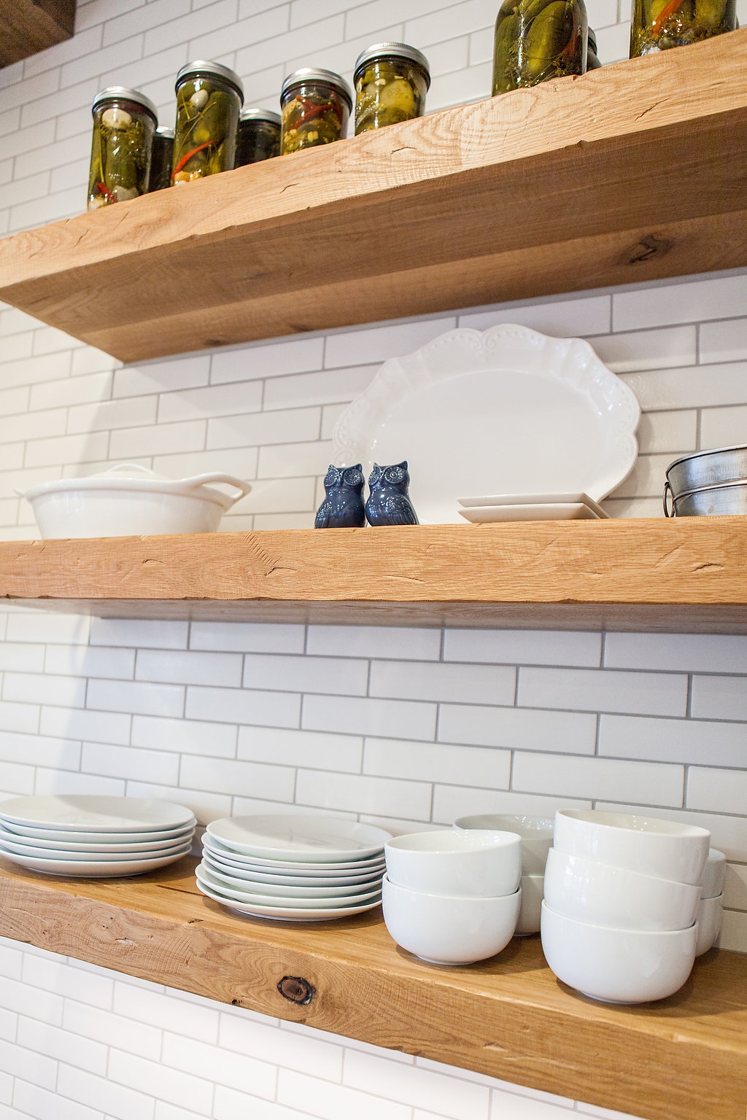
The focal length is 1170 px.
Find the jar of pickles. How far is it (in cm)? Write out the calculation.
Pixel: (120, 146)
Endpoints: (109, 205), (128, 90)
Apparent size = √((128 − 109)² + (205 − 90)²) = 117 px
Actual size ≈ 16.5 cm
Depth = focal length × actual size / apparent size = 1170 × 16.5 / 117 = 165.0 cm
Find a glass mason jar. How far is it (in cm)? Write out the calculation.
Pixel: (205, 121)
Endpoints: (197, 178), (214, 63)
Apparent size = √((214 − 197)² + (178 − 63)²) = 116 px
Actual size ≈ 15.8 cm
Depth = focal length × actual size / apparent size = 1170 × 15.8 / 116 = 159.4 cm
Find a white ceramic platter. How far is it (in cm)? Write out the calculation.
Pixel: (494, 419)
Endpoints: (337, 424), (640, 415)
Apparent size = √((640 − 337)² + (424 − 415)²) = 303 px
Actual size ≈ 40.9 cm
Depth = focal length × actual size / apparent size = 1170 × 40.9 / 303 = 157.9 cm
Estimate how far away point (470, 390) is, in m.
1.603
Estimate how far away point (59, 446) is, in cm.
202.6
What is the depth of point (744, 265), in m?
1.469
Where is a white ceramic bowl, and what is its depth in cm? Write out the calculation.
Pixel: (130, 503)
Endpoints: (31, 507), (249, 490)
Apparent size = √((249 − 31)² + (507 − 490)²) = 219 px
Actual size ≈ 29.2 cm
Depth = focal length × actual size / apparent size = 1170 × 29.2 / 219 = 156.0 cm
